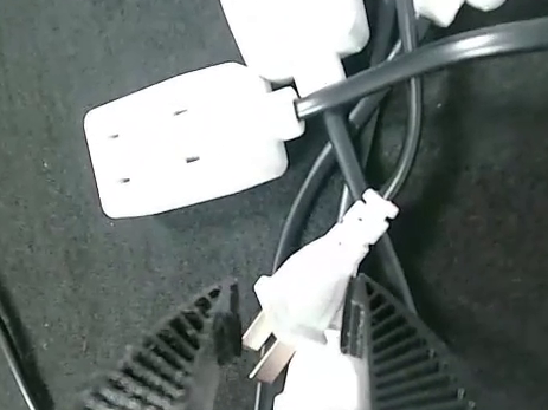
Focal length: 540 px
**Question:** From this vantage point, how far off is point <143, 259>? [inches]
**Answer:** Estimated at 6 inches.

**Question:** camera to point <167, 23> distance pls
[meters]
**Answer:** Close to 0.15 meters.

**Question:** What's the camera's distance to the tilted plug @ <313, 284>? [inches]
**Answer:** 5 inches from the camera.

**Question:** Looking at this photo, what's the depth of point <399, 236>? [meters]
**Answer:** 0.13 meters or so.

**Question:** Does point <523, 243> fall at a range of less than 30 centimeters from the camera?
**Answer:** yes

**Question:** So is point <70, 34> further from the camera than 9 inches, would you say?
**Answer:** no

